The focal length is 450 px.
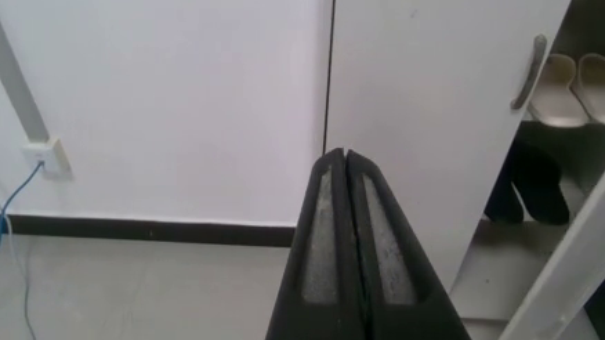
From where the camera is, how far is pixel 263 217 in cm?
112.7

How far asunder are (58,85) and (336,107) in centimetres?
62.5

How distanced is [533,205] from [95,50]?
846 mm

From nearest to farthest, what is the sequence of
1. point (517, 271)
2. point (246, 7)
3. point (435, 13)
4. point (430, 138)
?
point (435, 13), point (430, 138), point (246, 7), point (517, 271)

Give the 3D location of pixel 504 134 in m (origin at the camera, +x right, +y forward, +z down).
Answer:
(0.263, 0.587, -0.045)

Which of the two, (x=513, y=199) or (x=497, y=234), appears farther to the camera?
(x=497, y=234)

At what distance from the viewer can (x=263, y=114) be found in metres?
0.923

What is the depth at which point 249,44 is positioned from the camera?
0.825m

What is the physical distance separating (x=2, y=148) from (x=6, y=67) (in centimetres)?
24.5

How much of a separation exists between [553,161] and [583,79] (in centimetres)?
21.4

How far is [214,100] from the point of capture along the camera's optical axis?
0.905 m

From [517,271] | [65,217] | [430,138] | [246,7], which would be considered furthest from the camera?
[65,217]

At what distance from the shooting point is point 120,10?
0.793 metres

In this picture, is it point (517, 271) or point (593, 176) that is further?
point (517, 271)

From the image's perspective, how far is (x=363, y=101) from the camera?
0.549m

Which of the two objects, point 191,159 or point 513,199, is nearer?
point 513,199

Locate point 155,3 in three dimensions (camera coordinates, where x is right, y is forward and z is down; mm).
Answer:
(-250, 784, -283)

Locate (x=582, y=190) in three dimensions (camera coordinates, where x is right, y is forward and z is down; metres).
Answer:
(0.528, 0.844, 0.038)

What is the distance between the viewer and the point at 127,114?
936 mm

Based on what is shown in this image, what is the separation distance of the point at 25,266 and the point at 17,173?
244mm

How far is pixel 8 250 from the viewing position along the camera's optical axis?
45.89 inches

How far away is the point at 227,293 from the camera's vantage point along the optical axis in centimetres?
108.3

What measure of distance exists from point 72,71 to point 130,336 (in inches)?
22.71
